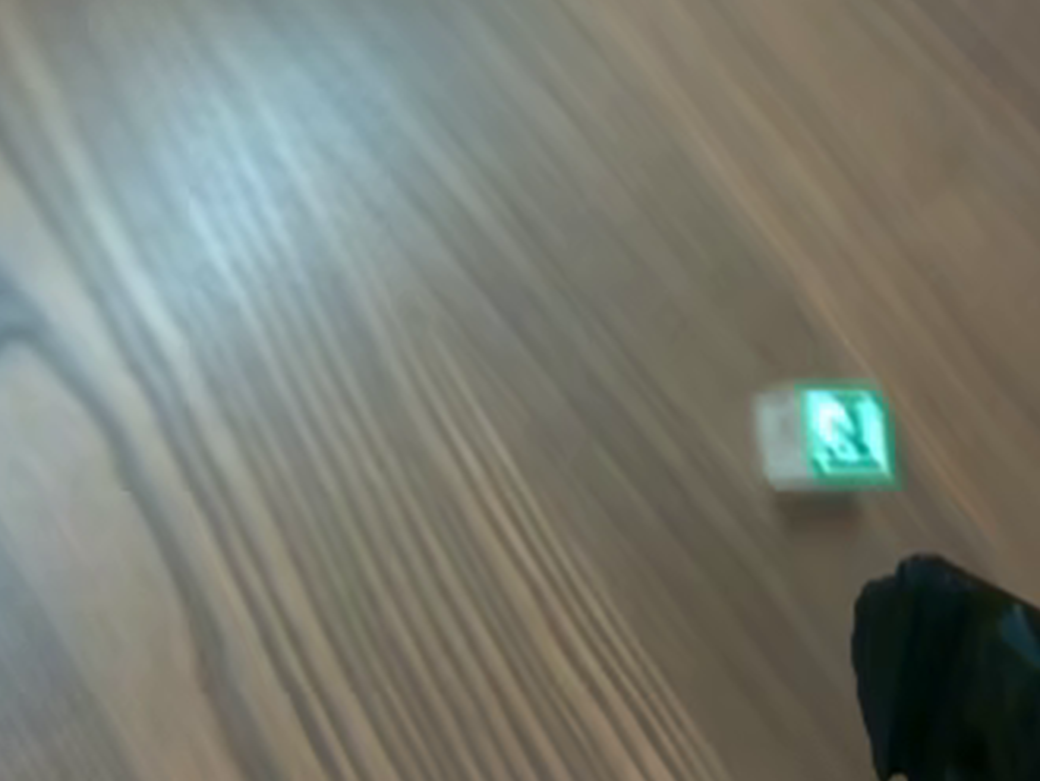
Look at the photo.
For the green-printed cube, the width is 4.3 centimetres.
